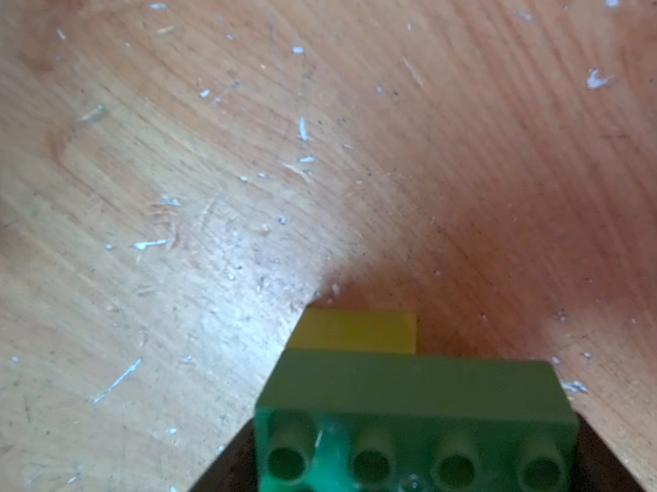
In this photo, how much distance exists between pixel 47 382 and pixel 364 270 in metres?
0.101

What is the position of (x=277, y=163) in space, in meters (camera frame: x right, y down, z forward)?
(-0.012, -0.020, 0.112)

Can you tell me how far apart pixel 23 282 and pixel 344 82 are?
10.5 centimetres

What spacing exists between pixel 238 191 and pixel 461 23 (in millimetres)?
69

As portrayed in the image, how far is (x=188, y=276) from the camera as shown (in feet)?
0.417

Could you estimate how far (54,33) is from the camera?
114 millimetres

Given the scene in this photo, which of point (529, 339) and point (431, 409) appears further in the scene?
point (529, 339)

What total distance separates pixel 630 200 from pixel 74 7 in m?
0.145

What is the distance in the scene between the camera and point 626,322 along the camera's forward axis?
0.104m

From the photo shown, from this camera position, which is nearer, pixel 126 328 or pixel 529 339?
pixel 529 339

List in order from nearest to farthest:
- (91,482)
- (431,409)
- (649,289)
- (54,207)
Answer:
(431,409) < (649,289) < (54,207) < (91,482)

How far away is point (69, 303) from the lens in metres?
0.138

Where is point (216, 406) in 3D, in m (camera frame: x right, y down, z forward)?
(-0.031, 0.043, 0.139)

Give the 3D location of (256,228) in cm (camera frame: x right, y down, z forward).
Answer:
(-1.8, -0.5, 11.8)

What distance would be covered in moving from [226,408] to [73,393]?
0.150ft

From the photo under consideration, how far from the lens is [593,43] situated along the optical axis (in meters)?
0.085

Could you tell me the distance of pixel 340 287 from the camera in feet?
0.389

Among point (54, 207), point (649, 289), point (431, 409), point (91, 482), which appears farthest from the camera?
point (91, 482)

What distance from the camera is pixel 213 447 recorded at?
14.4cm

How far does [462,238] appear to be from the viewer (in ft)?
0.350

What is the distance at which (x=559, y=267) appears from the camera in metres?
0.103

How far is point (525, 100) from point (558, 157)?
0.016m
